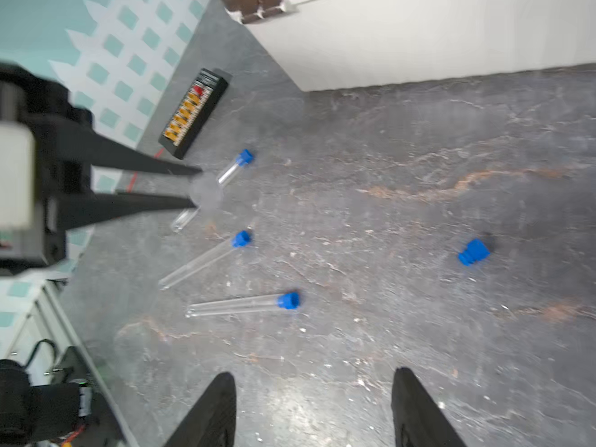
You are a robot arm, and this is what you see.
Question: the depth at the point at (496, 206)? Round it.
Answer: It's roughly 25 cm from the lens.

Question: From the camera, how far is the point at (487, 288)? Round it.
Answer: Approximately 23 cm.

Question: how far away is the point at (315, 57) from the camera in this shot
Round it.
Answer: Around 33 cm.

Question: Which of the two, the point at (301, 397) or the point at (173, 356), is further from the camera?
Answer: The more distant is the point at (173, 356).

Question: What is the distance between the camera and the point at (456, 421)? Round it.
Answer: Somewhere near 22 cm.

